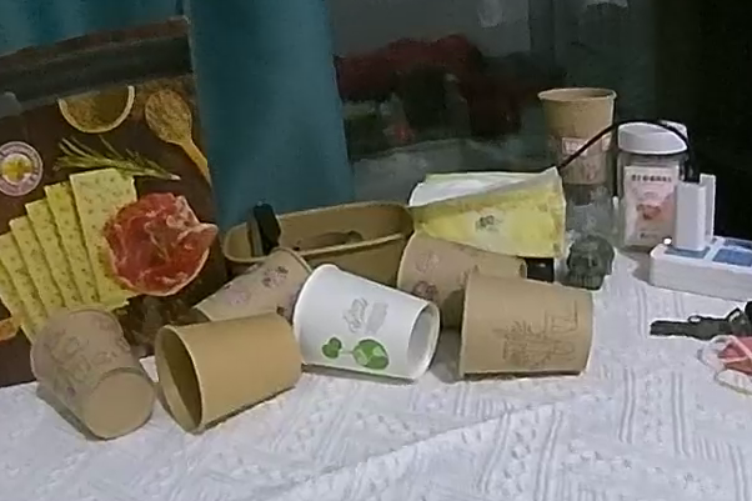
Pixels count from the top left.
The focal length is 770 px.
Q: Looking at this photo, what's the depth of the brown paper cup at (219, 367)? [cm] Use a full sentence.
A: In camera coordinates, the brown paper cup at (219, 367) has a depth of 47.4 cm.
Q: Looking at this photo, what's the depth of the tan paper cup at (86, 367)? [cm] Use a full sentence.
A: In camera coordinates, the tan paper cup at (86, 367) has a depth of 48.3 cm.
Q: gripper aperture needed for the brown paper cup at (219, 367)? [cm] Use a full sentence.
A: Width-wise, the brown paper cup at (219, 367) comes in at 5.9 cm.
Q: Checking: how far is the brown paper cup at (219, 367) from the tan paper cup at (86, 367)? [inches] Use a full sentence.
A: The distance separating the brown paper cup at (219, 367) and the tan paper cup at (86, 367) is roughly 3.6 in.
